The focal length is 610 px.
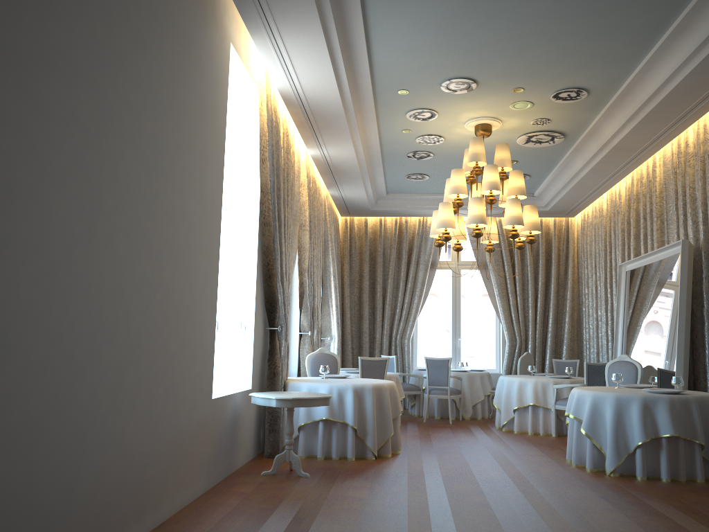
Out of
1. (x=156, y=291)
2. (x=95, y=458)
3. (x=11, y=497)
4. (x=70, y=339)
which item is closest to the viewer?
(x=11, y=497)

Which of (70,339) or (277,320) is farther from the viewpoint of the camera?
(277,320)

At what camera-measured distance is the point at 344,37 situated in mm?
5997

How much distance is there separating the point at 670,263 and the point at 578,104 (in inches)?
93.2

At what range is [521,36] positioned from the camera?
606 centimetres

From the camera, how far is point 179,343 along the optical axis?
15.0 ft

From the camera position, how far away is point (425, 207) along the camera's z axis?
12.6 meters

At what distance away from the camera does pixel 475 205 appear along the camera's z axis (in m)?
7.59

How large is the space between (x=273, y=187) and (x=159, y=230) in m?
2.95

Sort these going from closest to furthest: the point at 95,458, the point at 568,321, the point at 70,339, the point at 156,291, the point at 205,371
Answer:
the point at 70,339 < the point at 95,458 < the point at 156,291 < the point at 205,371 < the point at 568,321

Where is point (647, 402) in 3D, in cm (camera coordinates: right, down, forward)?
(296, 138, 622)

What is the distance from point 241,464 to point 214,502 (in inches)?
57.9

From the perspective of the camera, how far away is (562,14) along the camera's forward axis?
5646mm

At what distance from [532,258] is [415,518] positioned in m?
9.25

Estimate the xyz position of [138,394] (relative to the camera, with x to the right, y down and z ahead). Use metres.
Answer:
(-1.36, 0.81, 3.87)

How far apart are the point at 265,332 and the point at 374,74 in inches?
128

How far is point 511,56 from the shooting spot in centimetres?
648

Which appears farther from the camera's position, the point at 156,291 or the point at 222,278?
the point at 222,278

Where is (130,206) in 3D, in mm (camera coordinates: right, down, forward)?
(-1360, -364, 3729)

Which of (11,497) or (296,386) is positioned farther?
(296,386)

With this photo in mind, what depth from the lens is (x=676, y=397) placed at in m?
6.19

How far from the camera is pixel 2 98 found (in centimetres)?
254

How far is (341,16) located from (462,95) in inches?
92.8
